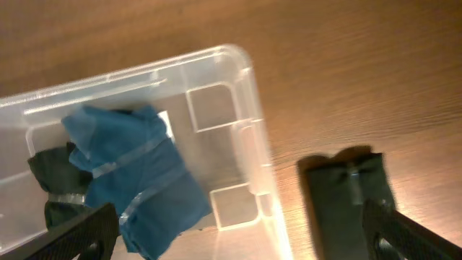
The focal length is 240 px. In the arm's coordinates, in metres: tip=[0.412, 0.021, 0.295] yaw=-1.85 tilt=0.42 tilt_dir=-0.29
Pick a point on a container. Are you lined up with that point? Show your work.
Container: pixel (233, 154)
Spot straight below the gripper: (228, 148)
Error right in the image: about 0.008 m
Error up in the image: about -0.011 m
Image right, in the arm's axes = (cos(yaw), sin(yaw)) = (cos(-1.85), sin(-1.85)) = (-0.276, -0.961)
Image up, in the arm's axes = (-sin(yaw), cos(yaw)) = (0.961, -0.276)
Move = error right * image right + error up * image up = 0.008 * (-0.276, -0.961) + (-0.011) * (0.961, -0.276) = (-0.013, -0.005) m
Goal = tip + move = (0.412, 0.021) + (-0.013, -0.005) = (0.399, 0.016) m
Length of the move = sqrt((-0.013)^2 + (-0.005)^2) = 0.014 m
Lined up (within 0.02 m)? 0.014 < 0.02, so yes
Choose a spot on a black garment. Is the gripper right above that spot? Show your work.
Black garment: pixel (337, 198)
Spot straight below the gripper: (228, 148)
Error right in the image: about 0.180 m
Error up in the image: about -0.081 m
Image right, in the arm's axes = (cos(yaw), sin(yaw)) = (cos(-1.85), sin(-1.85)) = (-0.276, -0.961)
Image up, in the arm's axes = (-sin(yaw), cos(yaw)) = (0.961, -0.276)
Move = error right * image right + error up * image up = 0.180 * (-0.276, -0.961) + (-0.081) * (0.961, -0.276) = (-0.128, -0.151) m
Goal = tip + move = (0.412, 0.021) + (-0.128, -0.151) = (0.284, -0.130) m
Length of the move = sqrt((-0.128)^2 + (-0.151)^2) = 0.198 m
Lined up (within 0.02 m)? 0.198 >= 0.02, so no
